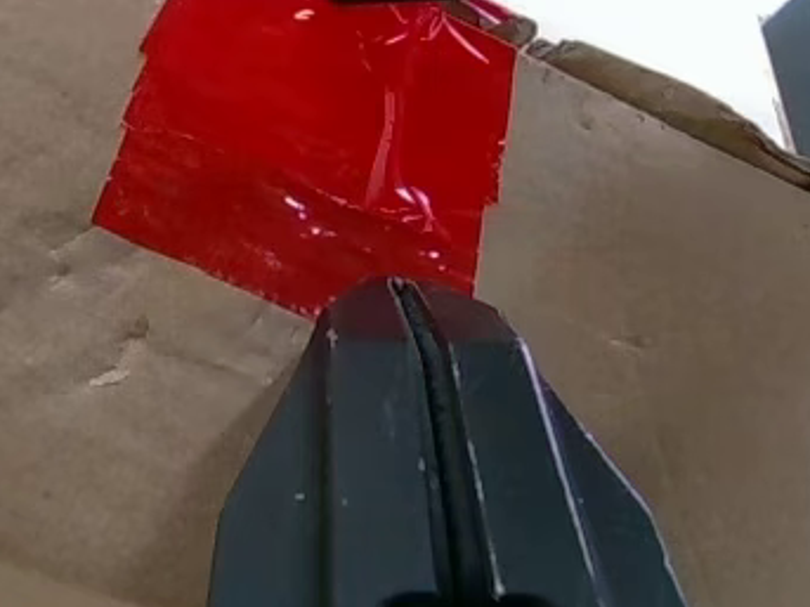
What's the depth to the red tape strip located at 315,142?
11.7 cm

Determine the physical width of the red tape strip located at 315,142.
4.7 cm

